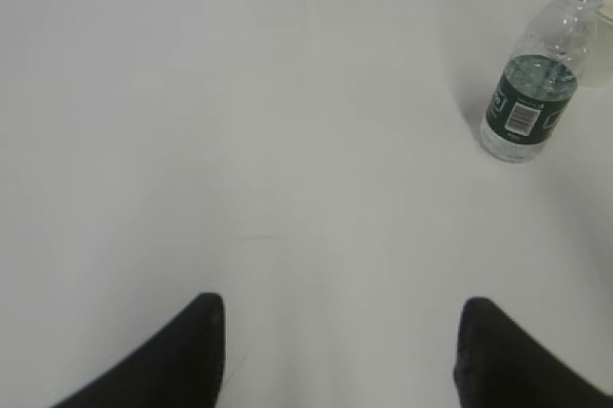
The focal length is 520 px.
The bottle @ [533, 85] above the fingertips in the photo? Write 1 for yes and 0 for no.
1
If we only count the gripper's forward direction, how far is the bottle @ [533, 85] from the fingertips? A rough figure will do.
30cm
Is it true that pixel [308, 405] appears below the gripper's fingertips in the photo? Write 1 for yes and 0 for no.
1
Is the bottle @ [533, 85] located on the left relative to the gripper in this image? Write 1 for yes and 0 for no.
0
